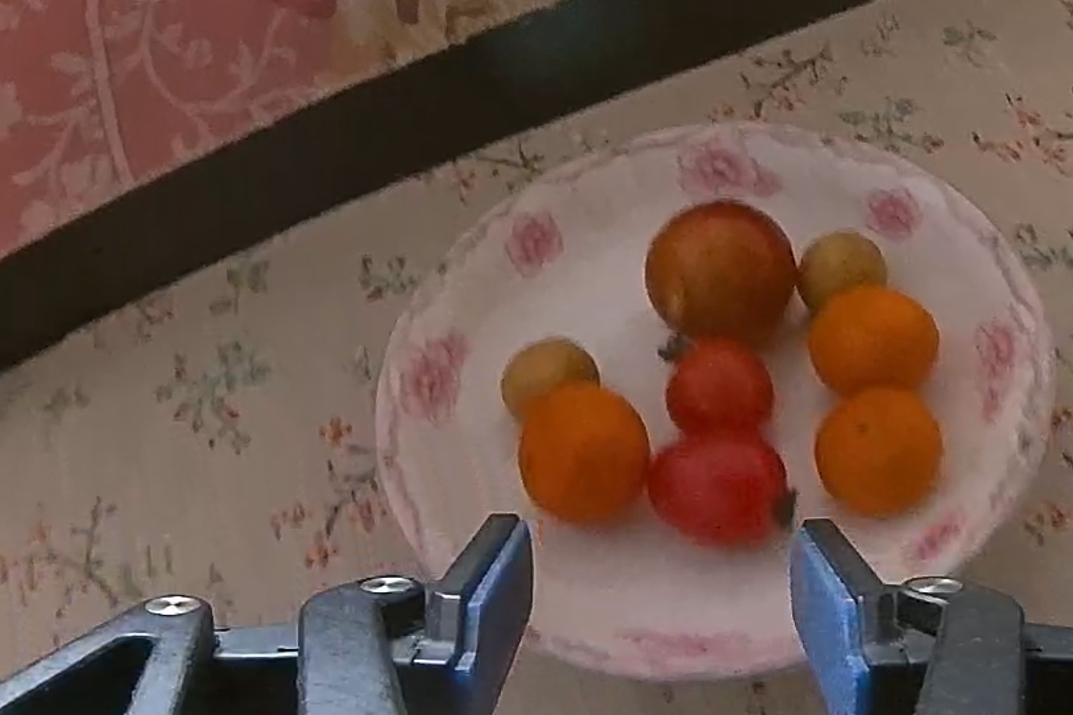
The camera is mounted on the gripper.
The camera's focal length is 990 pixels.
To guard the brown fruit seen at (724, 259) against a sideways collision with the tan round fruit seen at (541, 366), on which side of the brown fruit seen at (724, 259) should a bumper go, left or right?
left
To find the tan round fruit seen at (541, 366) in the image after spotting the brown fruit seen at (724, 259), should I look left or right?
left
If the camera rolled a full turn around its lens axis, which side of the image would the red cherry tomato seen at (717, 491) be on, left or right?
right
